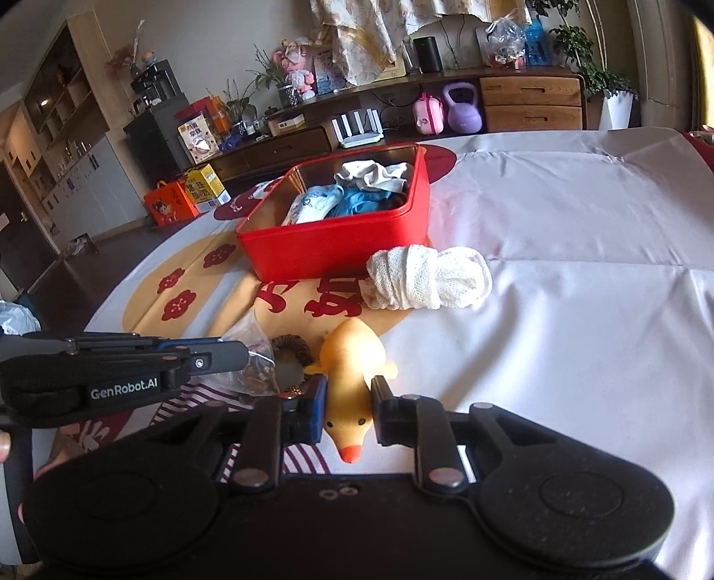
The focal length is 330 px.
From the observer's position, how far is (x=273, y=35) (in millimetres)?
1496

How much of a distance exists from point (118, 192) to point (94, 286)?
100.0 cm

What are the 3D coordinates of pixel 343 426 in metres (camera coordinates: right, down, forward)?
(-0.003, 0.050, 0.129)

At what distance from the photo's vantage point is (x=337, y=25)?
1248mm

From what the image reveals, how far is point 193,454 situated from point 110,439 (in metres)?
0.29

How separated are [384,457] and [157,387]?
12.9cm

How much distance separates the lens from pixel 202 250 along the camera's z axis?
1.576 ft

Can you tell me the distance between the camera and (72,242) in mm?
3466

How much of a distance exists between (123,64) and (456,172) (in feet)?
9.14

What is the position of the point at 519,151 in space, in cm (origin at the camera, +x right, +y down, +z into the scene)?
(26.0, -23.6, 42.5)

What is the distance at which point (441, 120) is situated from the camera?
1427 mm

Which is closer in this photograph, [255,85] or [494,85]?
[494,85]

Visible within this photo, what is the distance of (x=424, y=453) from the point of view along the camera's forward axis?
0.07m

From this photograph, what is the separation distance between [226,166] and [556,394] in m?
2.24

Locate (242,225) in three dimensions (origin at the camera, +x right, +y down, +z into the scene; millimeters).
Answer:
(-114, -83, 331)

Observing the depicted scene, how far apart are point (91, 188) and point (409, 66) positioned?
318.0cm

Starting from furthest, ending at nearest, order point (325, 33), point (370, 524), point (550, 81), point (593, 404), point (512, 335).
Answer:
point (325, 33) → point (550, 81) → point (512, 335) → point (593, 404) → point (370, 524)

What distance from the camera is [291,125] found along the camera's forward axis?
166.9 centimetres

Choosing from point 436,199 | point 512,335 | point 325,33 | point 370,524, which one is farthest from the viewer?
point 325,33

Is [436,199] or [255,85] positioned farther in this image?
[255,85]

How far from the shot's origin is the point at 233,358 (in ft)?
0.60

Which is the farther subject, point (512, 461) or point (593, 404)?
point (593, 404)

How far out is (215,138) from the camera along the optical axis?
2.01 meters
